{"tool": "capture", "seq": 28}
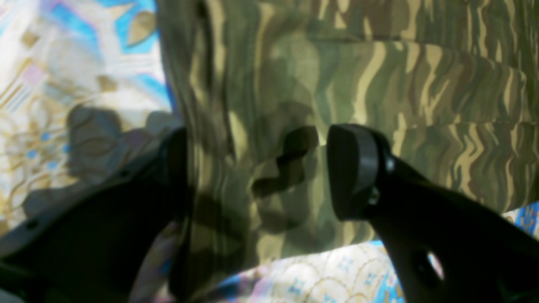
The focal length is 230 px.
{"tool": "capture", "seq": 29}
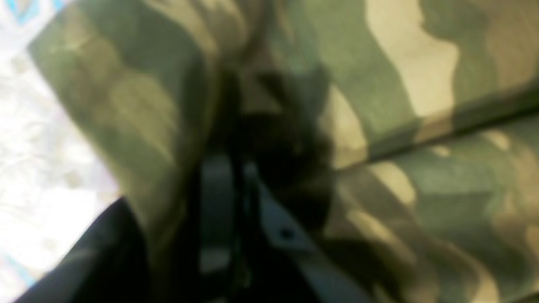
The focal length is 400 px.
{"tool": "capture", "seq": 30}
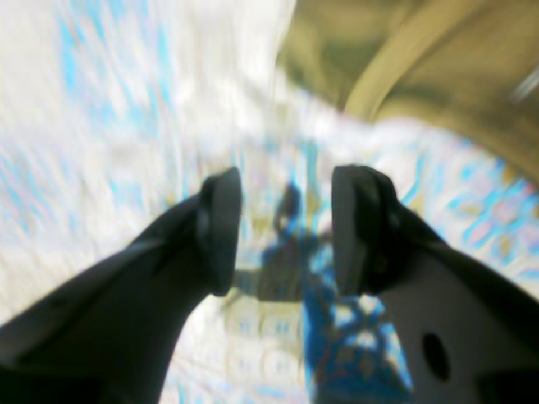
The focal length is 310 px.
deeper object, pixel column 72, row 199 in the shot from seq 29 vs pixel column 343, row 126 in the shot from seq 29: pixel column 72, row 199 in the shot from seq 29
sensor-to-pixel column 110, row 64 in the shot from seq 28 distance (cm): 9.5
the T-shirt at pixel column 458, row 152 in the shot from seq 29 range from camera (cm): 12.9
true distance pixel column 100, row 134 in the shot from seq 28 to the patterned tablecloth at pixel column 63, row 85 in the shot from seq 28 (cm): 2.3
